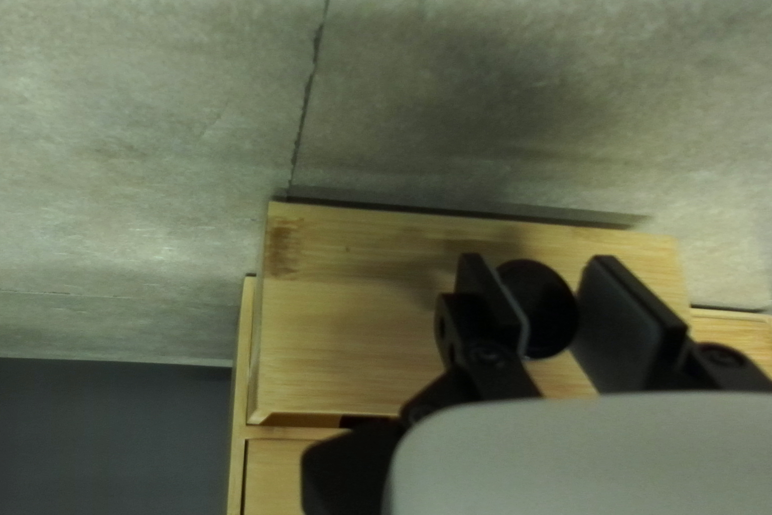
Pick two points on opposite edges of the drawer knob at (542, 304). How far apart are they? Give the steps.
Real size ~ 2.9 cm
Opposite edges: (527, 259), (558, 352)
Size in the image = sqrt((558 - 527)**2 + (352 - 259)**2) = 98 px
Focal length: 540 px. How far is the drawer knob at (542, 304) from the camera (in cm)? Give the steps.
Depth = focal length * real size / size in the image = 540 * 2.9 / 98 = 16.0 cm
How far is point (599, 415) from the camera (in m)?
0.08
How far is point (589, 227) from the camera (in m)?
0.20
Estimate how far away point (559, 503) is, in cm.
6.6
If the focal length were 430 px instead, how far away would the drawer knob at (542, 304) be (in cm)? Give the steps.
Depth = focal length * real size / size in the image = 430 * 2.9 / 98 = 12.7 cm
